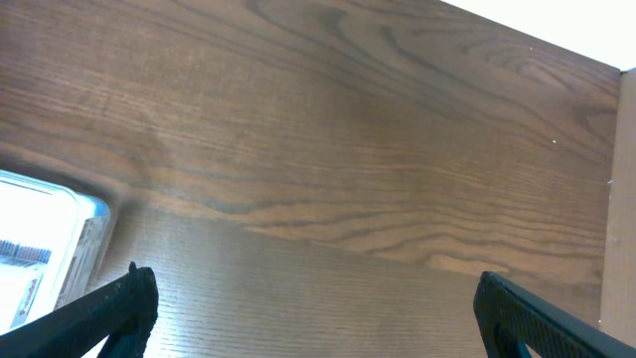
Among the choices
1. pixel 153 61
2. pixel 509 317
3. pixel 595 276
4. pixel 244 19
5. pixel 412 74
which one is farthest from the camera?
pixel 595 276

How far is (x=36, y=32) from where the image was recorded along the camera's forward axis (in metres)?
0.33

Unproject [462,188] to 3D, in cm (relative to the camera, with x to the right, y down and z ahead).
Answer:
(19.1, 1.4, 41.7)

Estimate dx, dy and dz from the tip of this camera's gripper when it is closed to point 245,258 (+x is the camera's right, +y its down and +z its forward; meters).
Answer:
(-0.075, 0.053, 0.257)

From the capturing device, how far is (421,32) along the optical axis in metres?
0.42

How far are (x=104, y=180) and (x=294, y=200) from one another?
198 mm

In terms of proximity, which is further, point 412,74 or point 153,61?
point 412,74

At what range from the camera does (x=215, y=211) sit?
0.35 m

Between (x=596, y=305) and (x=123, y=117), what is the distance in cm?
65.1

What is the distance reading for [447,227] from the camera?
407mm

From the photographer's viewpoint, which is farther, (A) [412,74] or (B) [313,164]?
(A) [412,74]

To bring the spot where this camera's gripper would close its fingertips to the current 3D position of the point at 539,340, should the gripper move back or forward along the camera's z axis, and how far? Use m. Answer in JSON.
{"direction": "back", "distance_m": 0.025}

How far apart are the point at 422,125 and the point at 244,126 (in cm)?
22.3

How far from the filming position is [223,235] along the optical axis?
0.35 meters

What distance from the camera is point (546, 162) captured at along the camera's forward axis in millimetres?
450

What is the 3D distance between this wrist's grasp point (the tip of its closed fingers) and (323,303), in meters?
0.29

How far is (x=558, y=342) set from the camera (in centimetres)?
6.4

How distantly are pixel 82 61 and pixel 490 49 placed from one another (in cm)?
50.3

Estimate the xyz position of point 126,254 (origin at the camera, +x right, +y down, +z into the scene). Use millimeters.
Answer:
(-192, 78, 327)

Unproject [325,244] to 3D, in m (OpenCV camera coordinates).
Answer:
(0.012, 0.076, 0.371)

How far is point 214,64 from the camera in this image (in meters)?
0.36

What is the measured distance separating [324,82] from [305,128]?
0.06 m

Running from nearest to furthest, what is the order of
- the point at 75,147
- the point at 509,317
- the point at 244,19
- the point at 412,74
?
1. the point at 509,317
2. the point at 75,147
3. the point at 244,19
4. the point at 412,74

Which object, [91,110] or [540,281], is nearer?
[91,110]

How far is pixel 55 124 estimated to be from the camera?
0.32 metres

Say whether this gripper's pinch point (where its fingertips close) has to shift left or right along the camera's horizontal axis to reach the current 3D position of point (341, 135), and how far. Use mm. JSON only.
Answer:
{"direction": "right", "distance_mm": 32}

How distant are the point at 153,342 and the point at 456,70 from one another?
19.04 inches
